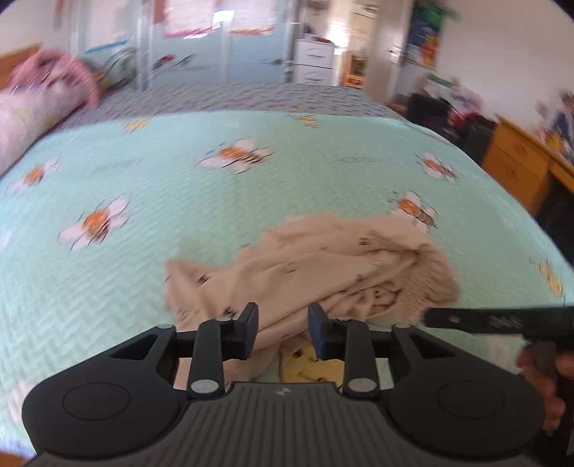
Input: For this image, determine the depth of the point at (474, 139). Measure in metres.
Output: 1.096
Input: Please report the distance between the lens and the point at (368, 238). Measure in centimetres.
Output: 24.8
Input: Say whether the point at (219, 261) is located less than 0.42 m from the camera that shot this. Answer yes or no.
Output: Yes.
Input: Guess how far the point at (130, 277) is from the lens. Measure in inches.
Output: 11.1
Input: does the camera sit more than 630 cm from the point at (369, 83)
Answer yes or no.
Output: No.
